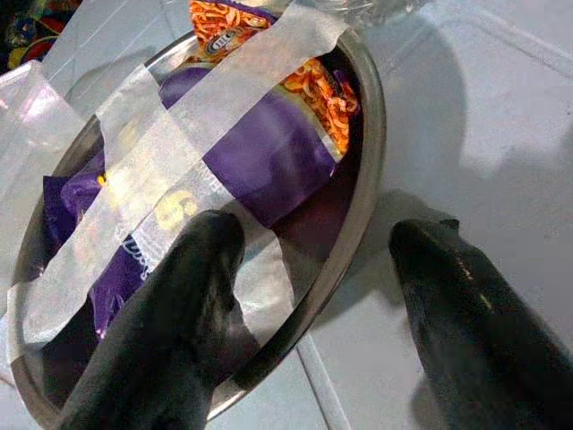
1. What depth does the camera see the surface at 521,260 at?
The surface at 521,260 sits about 9.0 cm away.
2. From this vantage point, how far off is the surface at 183,109?
Roughly 12.4 cm from the viewpoint.
3. Give me the depth of the surface at 218,80.
Roughly 12.4 cm from the viewpoint.
4. From this vantage point, how far off is the surface at 430,114?
Depth: 12.0 cm.
5. Does the surface at 179,45 lie farther from the camera than the surface at 330,81? Reply YES or NO.
YES.
6. How far from the camera would you say the surface at 126,182 is?
Somewhere near 12.5 cm.
7. Give me the direct distance from the surface at 183,109 to the surface at 430,114.
About 8.3 cm.
